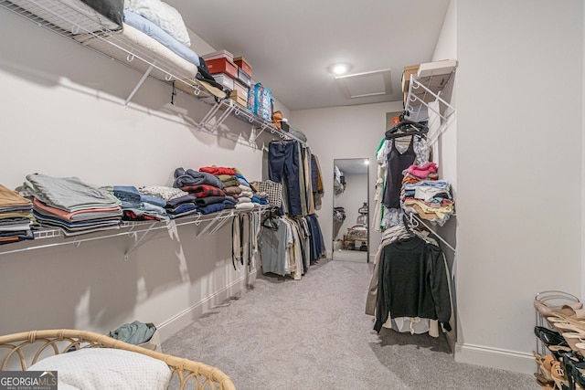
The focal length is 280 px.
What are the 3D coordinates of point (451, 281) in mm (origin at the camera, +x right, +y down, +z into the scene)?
(1146, 627, 2012)

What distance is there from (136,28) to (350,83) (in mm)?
2724

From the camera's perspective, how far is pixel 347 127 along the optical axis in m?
4.66

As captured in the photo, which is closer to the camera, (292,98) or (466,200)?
(466,200)

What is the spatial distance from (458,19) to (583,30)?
69 cm

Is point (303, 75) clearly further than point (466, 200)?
Yes

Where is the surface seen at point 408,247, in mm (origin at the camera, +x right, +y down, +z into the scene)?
(834, 376, 2008)

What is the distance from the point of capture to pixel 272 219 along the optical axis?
3.60m

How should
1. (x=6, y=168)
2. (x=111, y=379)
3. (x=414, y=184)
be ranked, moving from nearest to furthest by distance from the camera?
(x=111, y=379) → (x=6, y=168) → (x=414, y=184)

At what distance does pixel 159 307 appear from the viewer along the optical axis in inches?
82.4

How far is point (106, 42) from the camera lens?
1.50m

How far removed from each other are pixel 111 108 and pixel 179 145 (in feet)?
1.98

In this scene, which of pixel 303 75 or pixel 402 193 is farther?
pixel 303 75

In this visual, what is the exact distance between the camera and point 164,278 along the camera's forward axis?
2.15 m

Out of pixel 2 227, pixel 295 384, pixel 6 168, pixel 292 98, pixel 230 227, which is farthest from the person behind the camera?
pixel 292 98

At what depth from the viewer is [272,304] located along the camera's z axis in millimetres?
2779

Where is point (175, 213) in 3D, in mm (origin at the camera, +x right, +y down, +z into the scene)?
(-752, 118, 1796)

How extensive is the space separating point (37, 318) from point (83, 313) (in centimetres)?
24

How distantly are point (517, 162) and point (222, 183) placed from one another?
2.11 metres

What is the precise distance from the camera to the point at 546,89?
1733mm

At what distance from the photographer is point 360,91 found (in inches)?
156

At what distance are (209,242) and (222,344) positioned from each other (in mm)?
942

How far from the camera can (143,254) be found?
6.39ft
